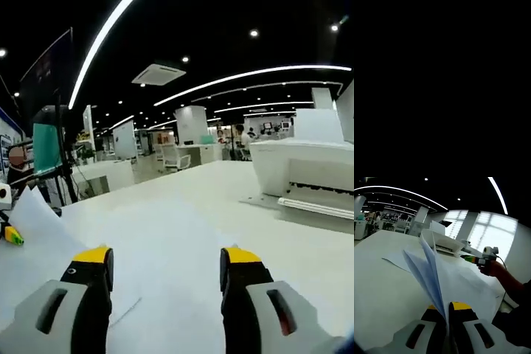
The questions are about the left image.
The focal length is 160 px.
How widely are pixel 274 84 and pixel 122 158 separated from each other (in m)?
4.97

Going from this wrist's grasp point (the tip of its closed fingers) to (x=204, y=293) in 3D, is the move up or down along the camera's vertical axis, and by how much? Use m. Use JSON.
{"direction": "down", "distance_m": 0.075}

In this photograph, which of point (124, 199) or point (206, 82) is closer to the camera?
point (124, 199)

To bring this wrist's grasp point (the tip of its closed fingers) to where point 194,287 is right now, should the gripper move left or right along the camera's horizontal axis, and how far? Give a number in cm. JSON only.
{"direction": "right", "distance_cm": 2.1}

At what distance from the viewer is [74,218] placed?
368mm

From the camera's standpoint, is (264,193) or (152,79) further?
(152,79)

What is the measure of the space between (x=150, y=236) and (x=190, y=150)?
3.85 meters

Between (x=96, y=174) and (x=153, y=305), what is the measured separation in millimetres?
1941

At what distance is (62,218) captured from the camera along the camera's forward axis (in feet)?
1.18

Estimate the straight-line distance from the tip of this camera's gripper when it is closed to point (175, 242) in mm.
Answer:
132

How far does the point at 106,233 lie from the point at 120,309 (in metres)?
0.19

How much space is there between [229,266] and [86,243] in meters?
0.28

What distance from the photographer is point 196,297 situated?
0.14 meters

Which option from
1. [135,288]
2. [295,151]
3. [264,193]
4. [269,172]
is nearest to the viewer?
[135,288]

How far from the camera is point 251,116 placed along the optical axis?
5.04m

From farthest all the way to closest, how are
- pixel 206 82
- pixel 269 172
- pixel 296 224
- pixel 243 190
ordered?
1. pixel 206 82
2. pixel 243 190
3. pixel 269 172
4. pixel 296 224

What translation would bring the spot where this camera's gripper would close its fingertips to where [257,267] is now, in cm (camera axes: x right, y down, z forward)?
(4.7, -0.3, -5.4)

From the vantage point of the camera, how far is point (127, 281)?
16.3 cm

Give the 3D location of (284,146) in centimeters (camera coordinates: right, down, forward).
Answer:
(23.3, -6.6, 27.3)

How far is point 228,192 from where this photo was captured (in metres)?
0.46

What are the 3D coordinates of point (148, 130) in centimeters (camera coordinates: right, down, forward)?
(-95.5, -160.6, 508.2)

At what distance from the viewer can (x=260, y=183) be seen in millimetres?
383

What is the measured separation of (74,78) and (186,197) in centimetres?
359.0

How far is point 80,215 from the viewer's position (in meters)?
0.39

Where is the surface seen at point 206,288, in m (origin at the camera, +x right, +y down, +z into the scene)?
(0.037, 0.131, 0.146)

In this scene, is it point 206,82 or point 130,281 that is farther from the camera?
point 206,82

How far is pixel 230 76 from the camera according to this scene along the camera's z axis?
3289 millimetres
